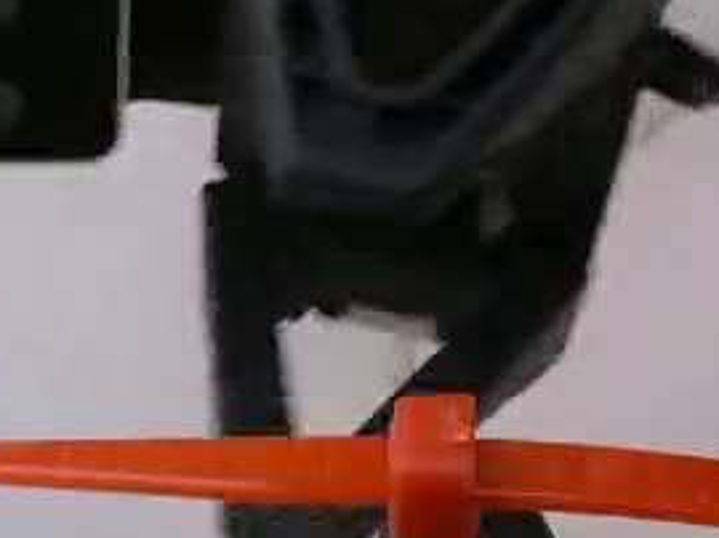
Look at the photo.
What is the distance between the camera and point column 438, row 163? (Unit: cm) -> approx. 9.8cm
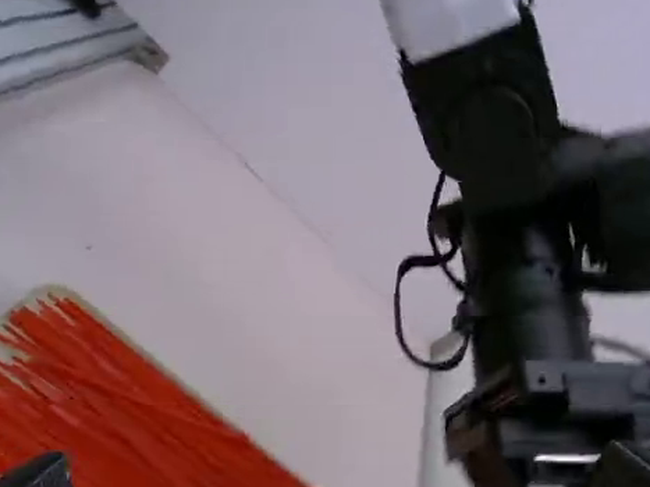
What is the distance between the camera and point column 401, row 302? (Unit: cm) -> approx. 91.6cm
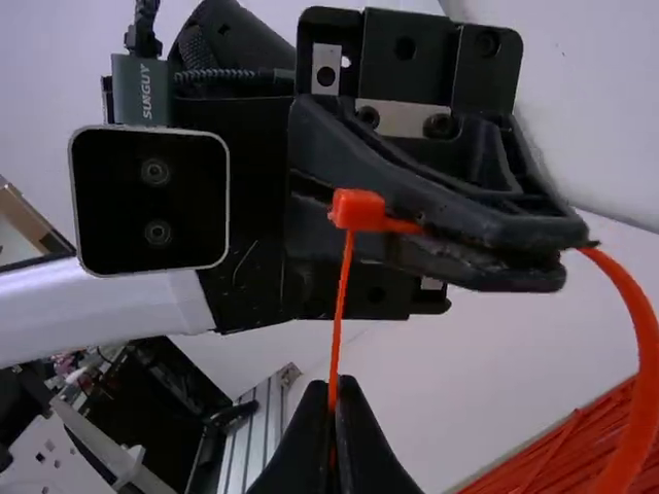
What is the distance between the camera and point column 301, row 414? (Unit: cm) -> approx. 7.4cm
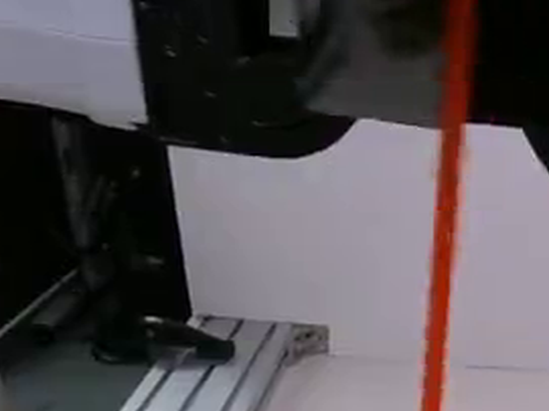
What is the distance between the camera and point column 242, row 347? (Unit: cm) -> approx. 86.0cm
